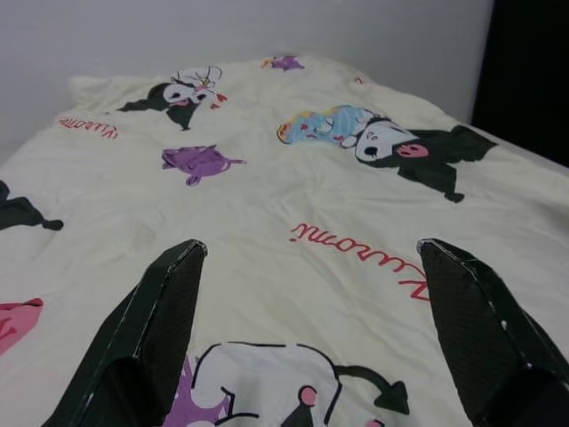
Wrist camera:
Operator: Give me the range from the camera to point [68, 269].
Robot: I'd estimate 31.5 cm.
Operator: Tell me how far into the scene point [100, 369] sits, measured from the camera.
Robot: Roughly 6.4 cm.
Operator: Report the depth value at point [75, 194].
Robot: Roughly 43.0 cm.
Operator: What's the z-distance of point [310, 275] from the camera?
Robot: The depth is 30.1 cm.
Operator: So is point [463, 193] further from the camera than 90 cm, would you say? Yes or no?
Robot: No
Operator: Along the viewing direction, how far away is point [228, 135]?
Robot: Close to 57.7 cm.
